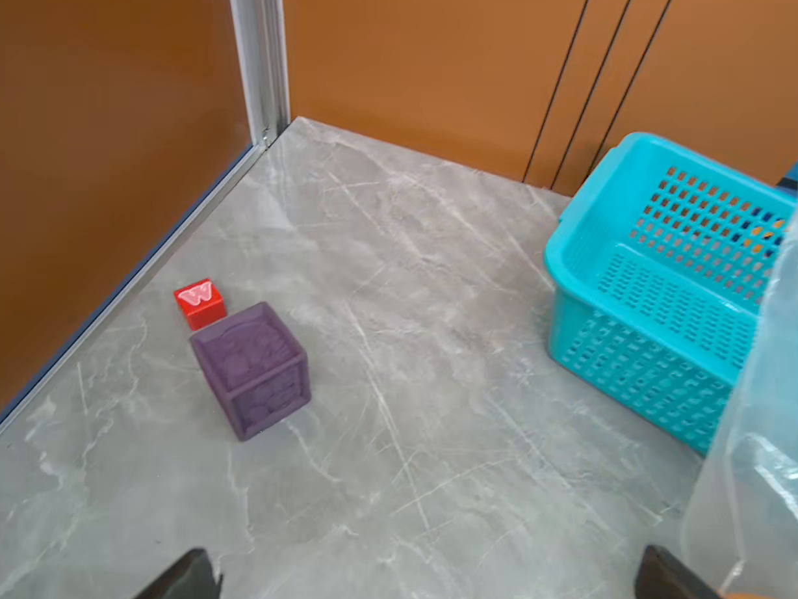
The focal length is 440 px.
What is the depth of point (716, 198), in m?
0.43
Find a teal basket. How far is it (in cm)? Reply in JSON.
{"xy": [665, 242], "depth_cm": 46.7}
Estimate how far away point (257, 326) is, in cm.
29.3
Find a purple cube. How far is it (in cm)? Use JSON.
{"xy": [253, 359], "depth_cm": 27.8}
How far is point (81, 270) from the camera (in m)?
0.36
